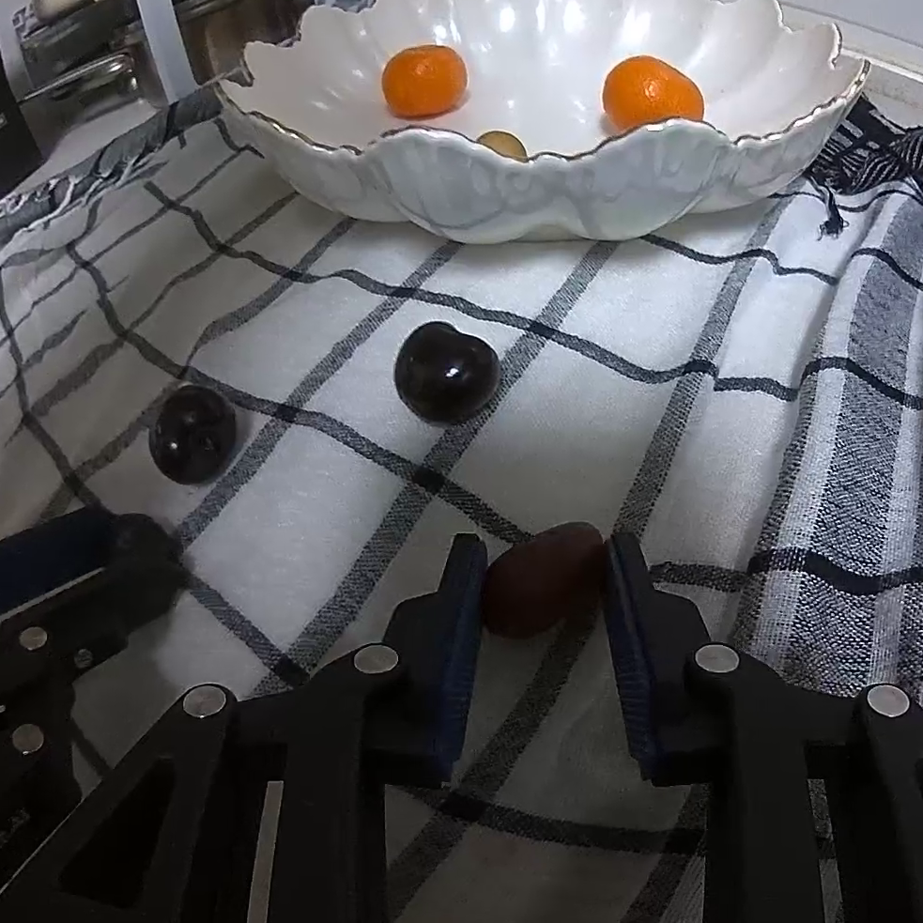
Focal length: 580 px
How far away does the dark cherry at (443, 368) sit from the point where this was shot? It's 15.0 centimetres away.
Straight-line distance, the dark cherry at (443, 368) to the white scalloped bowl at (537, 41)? They're about 26.6 centimetres apart.
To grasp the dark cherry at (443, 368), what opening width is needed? About 2.9 centimetres, judging by the image.
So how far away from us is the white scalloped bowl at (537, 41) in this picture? Close to 31.1 centimetres.
